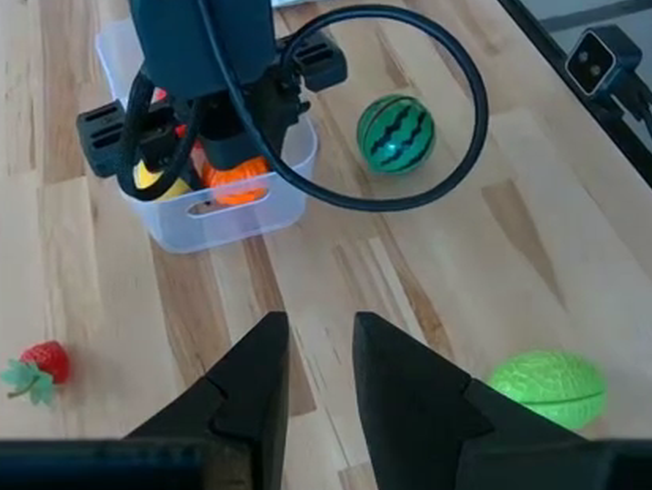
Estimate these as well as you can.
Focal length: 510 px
With zero at the image's left edge, would a horizontal ruler reading at the striped green watermelon exceed one at the strawberry near (35, 372)? yes
After a horizontal flip of the picture, would the striped green watermelon sit further to the left or right than the strawberry near (35, 372)? left
